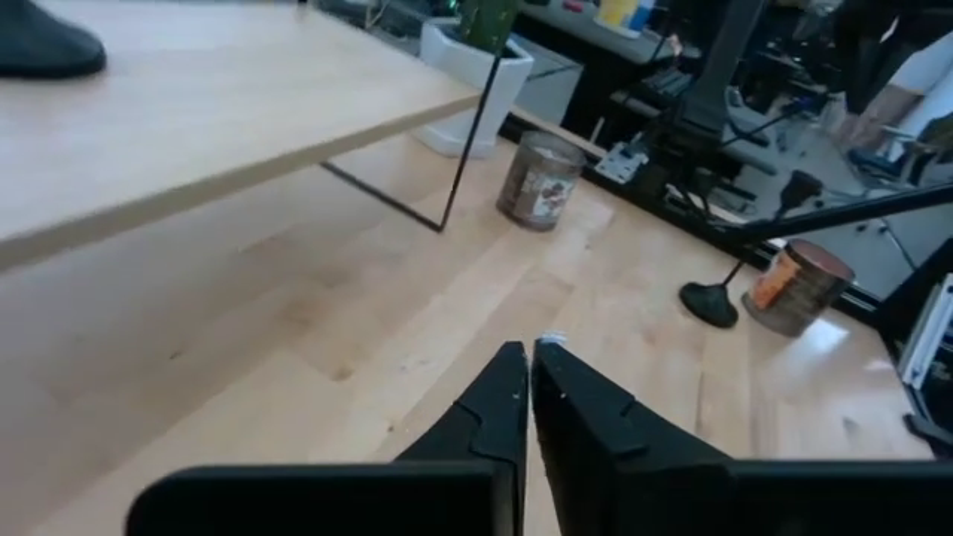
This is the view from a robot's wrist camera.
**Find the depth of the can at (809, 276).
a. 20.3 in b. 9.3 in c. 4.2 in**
a

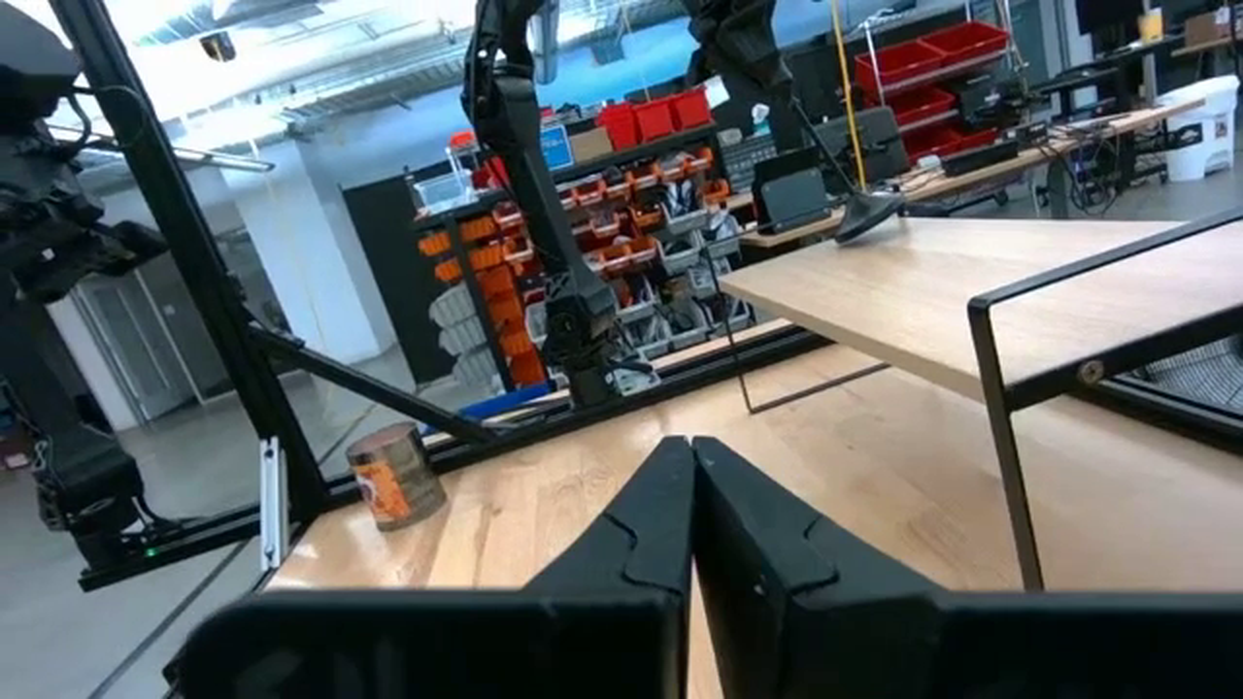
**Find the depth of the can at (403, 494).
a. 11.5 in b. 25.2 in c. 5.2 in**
b

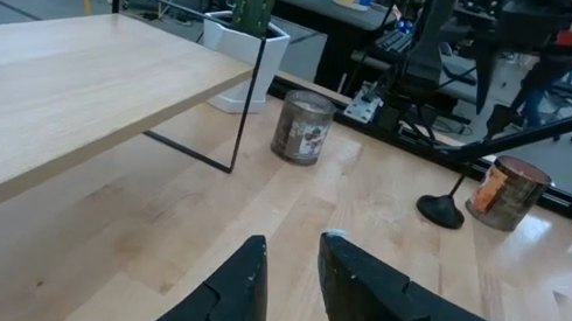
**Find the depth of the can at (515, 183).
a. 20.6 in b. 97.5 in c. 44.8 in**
a

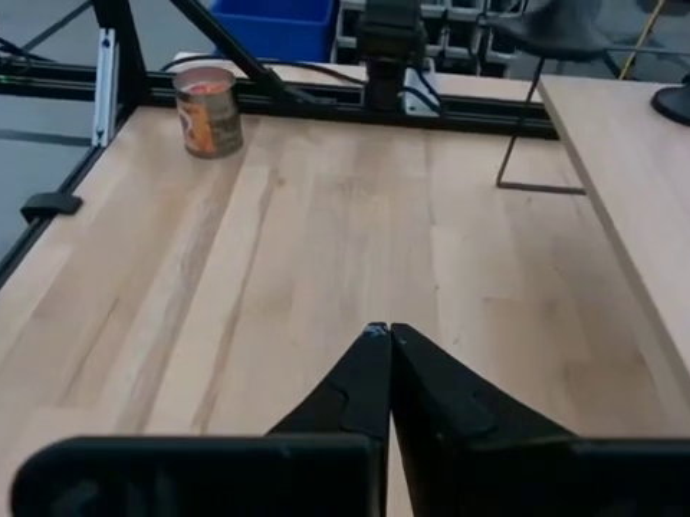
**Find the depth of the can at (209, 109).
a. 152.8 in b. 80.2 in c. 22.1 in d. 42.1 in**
c

